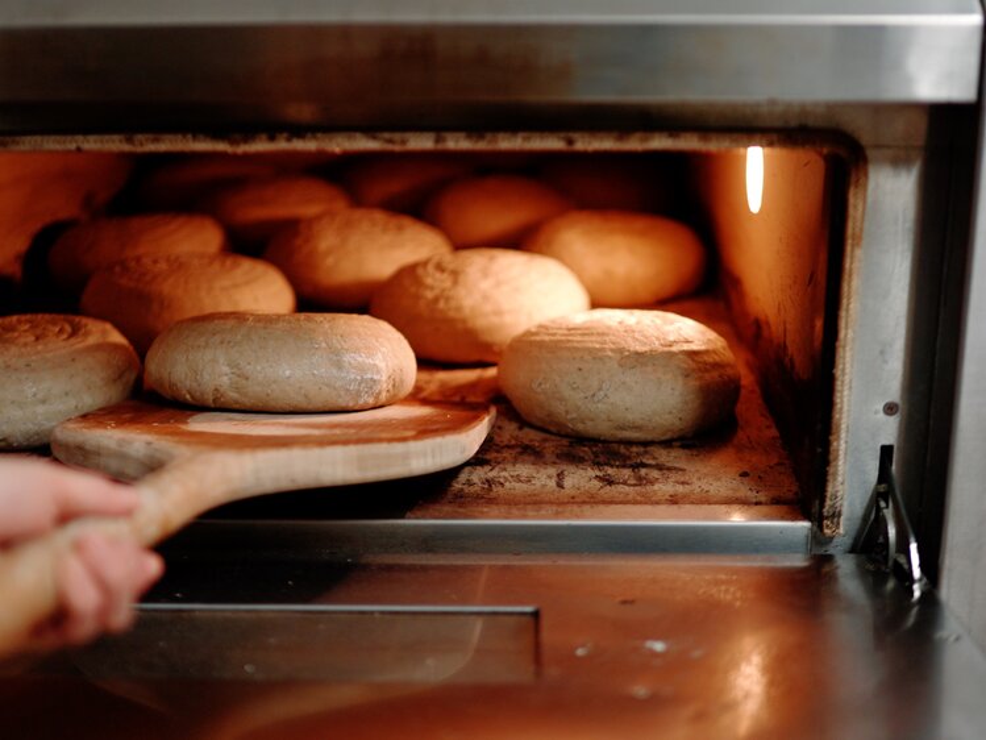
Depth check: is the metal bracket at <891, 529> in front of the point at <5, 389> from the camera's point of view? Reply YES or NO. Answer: YES.
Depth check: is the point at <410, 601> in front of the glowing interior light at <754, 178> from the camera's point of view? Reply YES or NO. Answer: YES.
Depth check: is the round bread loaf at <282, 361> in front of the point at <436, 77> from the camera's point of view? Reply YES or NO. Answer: NO.
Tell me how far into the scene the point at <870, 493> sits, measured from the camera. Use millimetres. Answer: The point at <870, 493> sits about 1067 millimetres away.
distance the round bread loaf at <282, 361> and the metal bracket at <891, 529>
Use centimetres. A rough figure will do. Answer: The distance is about 49 centimetres.
